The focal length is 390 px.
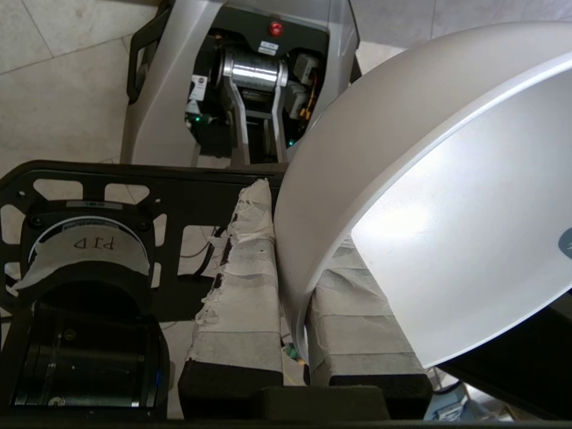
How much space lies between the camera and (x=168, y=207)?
31.8cm

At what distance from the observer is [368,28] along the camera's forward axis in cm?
114.3

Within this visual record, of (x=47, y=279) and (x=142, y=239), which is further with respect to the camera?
(x=142, y=239)

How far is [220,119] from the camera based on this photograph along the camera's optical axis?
1010mm

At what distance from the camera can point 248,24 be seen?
81.4 cm

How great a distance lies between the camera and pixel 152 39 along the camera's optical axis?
0.794 metres

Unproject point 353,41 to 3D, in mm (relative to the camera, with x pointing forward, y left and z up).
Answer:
(910, -151, 394)

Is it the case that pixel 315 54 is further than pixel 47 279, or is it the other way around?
pixel 315 54

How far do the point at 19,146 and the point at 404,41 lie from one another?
115.6 centimetres

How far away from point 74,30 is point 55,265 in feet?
2.894

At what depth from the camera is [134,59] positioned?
832 mm

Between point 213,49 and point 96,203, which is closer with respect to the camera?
point 96,203

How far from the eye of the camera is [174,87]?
0.838 metres

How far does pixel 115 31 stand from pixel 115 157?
14.02 inches

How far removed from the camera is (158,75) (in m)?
0.819

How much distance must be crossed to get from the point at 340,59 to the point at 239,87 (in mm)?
241

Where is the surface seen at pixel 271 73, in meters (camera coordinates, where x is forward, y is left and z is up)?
(0.920, 0.035, 0.330)
